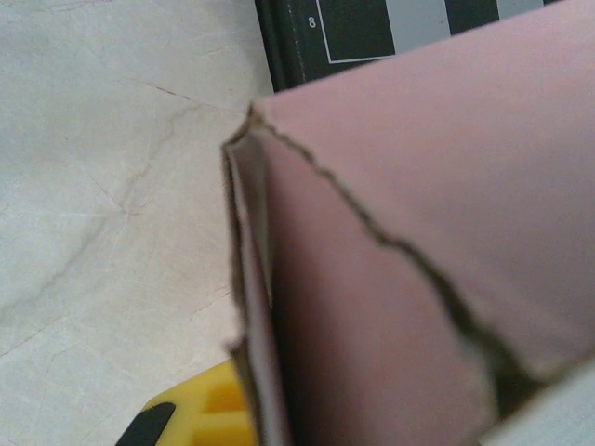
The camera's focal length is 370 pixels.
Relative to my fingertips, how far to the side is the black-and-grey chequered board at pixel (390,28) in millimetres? right: 52mm
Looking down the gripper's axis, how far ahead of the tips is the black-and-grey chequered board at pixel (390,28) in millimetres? approximately 152mm
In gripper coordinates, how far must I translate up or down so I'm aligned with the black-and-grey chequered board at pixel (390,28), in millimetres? up: 82mm
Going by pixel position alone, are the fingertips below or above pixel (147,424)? above
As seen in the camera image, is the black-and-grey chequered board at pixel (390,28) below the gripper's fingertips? no
